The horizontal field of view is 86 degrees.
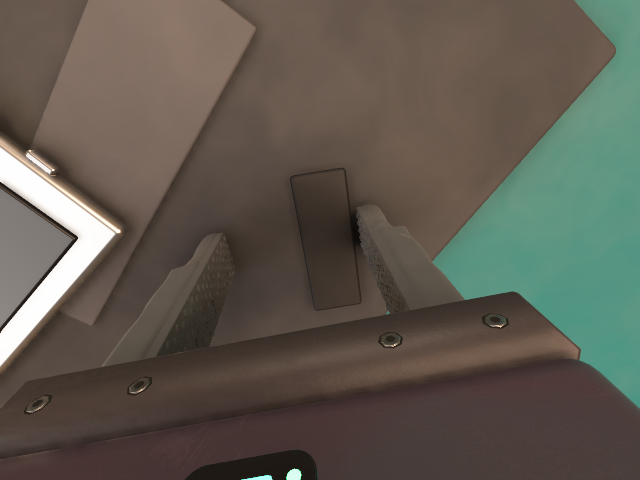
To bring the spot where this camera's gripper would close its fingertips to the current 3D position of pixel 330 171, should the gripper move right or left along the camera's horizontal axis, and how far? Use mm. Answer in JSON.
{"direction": "right", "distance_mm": 19}

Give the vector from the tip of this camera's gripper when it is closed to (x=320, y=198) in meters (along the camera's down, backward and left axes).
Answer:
(-0.021, 0.012, -0.014)

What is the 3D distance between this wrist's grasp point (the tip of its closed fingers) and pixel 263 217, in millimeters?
20

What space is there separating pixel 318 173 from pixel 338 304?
0.250ft

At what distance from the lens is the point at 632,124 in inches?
7.16

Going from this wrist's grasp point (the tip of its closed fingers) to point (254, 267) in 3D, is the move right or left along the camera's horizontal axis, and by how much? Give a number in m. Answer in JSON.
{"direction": "left", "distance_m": 0.022}

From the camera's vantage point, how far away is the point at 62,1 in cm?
13.9

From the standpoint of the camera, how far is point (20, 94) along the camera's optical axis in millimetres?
151

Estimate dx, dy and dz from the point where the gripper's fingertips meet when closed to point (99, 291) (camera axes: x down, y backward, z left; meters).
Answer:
(0.028, -0.002, 0.106)

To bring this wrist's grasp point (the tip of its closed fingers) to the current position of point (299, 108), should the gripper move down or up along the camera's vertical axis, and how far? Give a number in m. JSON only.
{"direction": "up", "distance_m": 0.061}

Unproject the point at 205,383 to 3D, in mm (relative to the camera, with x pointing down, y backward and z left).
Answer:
(27, -66, 22)

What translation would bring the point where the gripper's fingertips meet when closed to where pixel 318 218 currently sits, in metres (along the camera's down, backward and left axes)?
(-0.011, 0.008, -0.013)

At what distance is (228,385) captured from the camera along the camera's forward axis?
0.211 ft

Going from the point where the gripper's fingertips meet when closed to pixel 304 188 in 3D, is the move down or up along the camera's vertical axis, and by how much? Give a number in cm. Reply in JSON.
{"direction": "up", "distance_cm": 2.5}

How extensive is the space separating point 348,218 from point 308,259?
0.03 metres

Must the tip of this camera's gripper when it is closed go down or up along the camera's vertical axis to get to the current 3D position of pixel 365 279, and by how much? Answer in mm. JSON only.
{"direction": "down", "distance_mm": 23}

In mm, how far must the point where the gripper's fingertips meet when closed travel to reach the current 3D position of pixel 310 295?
36

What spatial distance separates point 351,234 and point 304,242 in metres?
0.03

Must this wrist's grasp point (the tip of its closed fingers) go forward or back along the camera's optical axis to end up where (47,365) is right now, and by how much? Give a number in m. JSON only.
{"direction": "forward", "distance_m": 0.022}

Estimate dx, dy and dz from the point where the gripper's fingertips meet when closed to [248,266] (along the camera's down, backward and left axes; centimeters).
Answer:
(1.5, -0.4, 2.6)
